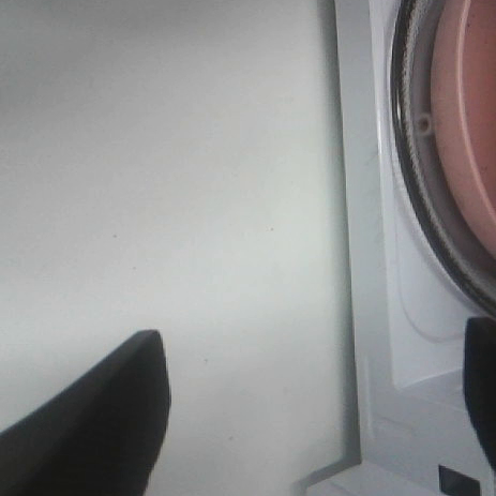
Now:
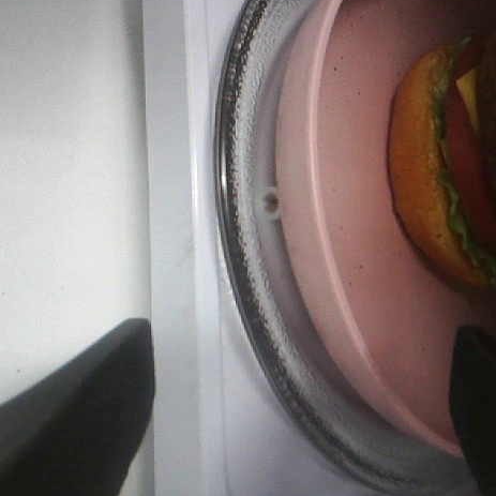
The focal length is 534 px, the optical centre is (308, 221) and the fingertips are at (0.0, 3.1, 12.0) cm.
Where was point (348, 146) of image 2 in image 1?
[478, 81]
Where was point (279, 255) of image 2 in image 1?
[428, 159]
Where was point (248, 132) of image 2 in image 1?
[410, 74]
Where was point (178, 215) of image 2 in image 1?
[367, 132]
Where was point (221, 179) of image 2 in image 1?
[397, 109]
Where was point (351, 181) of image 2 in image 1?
[482, 108]
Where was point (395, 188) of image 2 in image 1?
out of view
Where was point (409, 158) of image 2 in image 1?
out of view
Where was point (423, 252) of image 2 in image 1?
out of view
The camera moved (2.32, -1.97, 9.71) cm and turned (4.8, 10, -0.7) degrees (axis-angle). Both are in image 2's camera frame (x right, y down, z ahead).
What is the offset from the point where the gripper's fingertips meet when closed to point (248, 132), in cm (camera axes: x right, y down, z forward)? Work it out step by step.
Match in image 1: (410, 74)
Lens distortion: small
Without the rotation = (410, 74) rotated by (-4.8, -10, 0.7) degrees = (316, 124)
Shift in x = 316 - 248 = 68 px
Pixels from centre = 316 - 308 = 8 px
Depth = (focal length · move right - pixels from centre · move ahead) / shift = (534 · 2.32 - 8 · 9.71) / 68 = (1238.88 - 77.68) / 68 = 1161.2 / 68 = 17.1 cm
Right of the camera = (x - centre x) · depth / focal length = (248 - 308) · 17.1 / 534 = -1.9 cm
Down from the camera = (y - centre y) · depth / focal length = (132 - 221) · 17.1 / 534 = -2.9 cm
Offset = (right, down, depth) - fingertips = (-1.9, -2.9, 17.1) - (0.0, 3.1, 12.0) = (-1.9, -6.0, 5.1) cm
Between the fingers? no
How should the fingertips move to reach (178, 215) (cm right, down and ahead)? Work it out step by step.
Match in image 1: (367, 132)
Lens distortion: small
Without the rotation = (367, 132) rotated by (-4.8, -10, 0.7) degrees = (274, 178)
Shift in x = 274 - 178 = 96 px
Pixels from centre = 274 - 308 = -34 px
Depth = (focal length · move right - pixels from centre · move ahead) / shift = (534 · 2.32 - (-34) · 9.71) / 96 = (1238.88 - (-330.14)) / 96 = 1569.02 / 96 = 16.3 cm
Right of the camera = (x - centre x) · depth / focal length = (178 - 308) · 16.3 / 534 = -4.0 cm
Down from the camera = (y - centre y) · depth / focal length = (215 - 221) · 16.3 / 534 = -0.2 cm
Offset = (right, down, depth) - fingertips = (-4.0, -0.2, 16.3) - (0.0, 3.1, 12.0) = (-4.0, -3.3, 4.3) cm
Between the fingers? no
